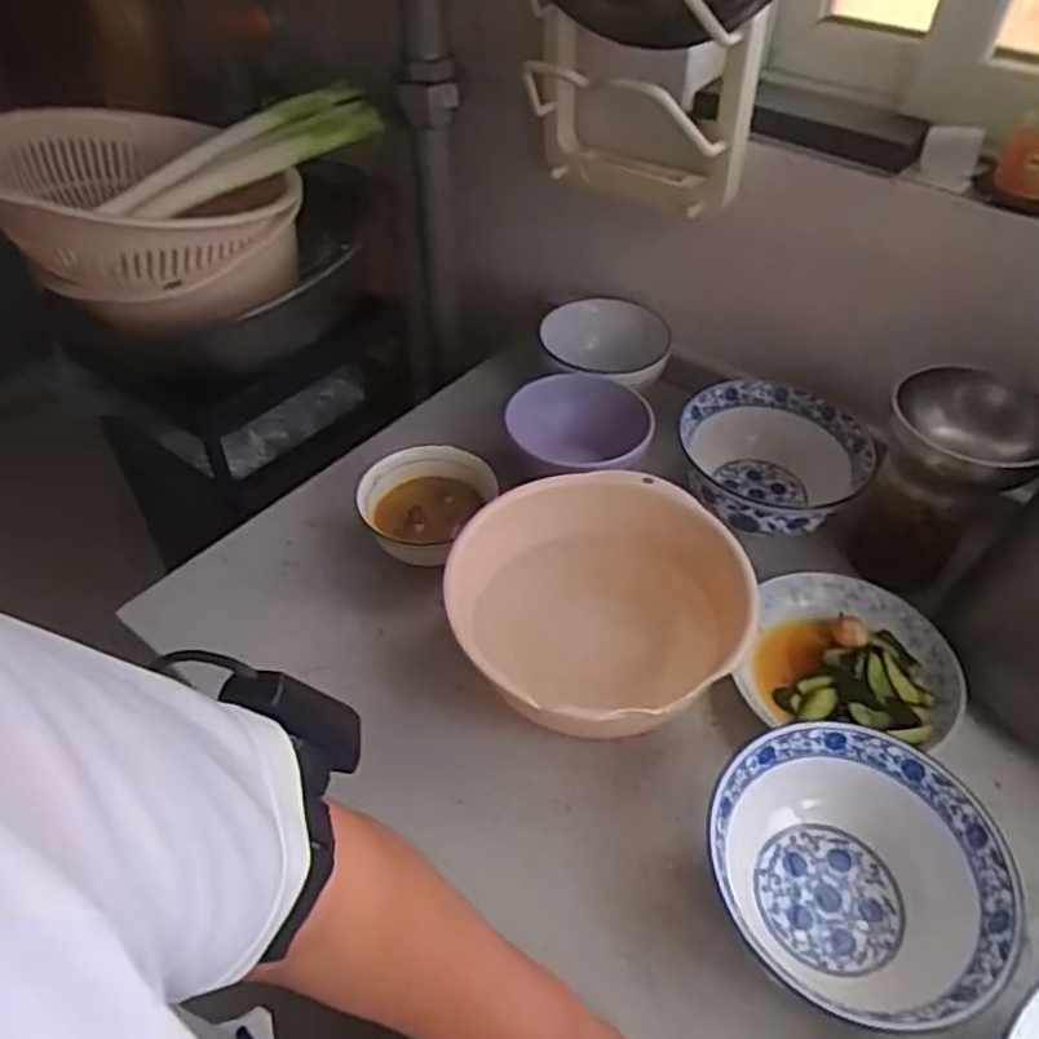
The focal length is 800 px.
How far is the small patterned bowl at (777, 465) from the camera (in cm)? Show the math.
Opposite edges: (681, 448), (877, 448)
Physical span ~ 18.1 cm
Span in pixels = 877 - 681 = 196 px
Depth = focal length * physical span / span in pixels = 800 * 18.1 / 196 = 73.9 cm
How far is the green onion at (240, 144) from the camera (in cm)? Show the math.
Opposite edges: (96, 213), (367, 100)
Physical span ~ 28.9 cm
Span in pixels = sqrt((367 - 96)**2 + (213 - 100)**2) = 294 px
Depth = focal length * physical span / span in pixels = 800 * 28.9 / 294 = 78.6 cm
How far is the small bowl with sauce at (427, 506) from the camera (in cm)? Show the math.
Opposite edges: (468, 451), (388, 554)
Physical span ~ 11.7 cm
Span in pixels = sqrt((468 - 388)**2 + (554 - 451)**2) = 130 px
Depth = focal length * physical span / span in pixels = 800 * 11.7 / 130 = 72.0 cm
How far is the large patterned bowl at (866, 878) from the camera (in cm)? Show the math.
Opposite edges: (713, 878), (1020, 878)
Physical span ~ 19.0 cm
Span in pixels = 1020 - 713 = 307 px
Depth = focal length * physical span / span in pixels = 800 * 19.0 / 307 = 49.5 cm
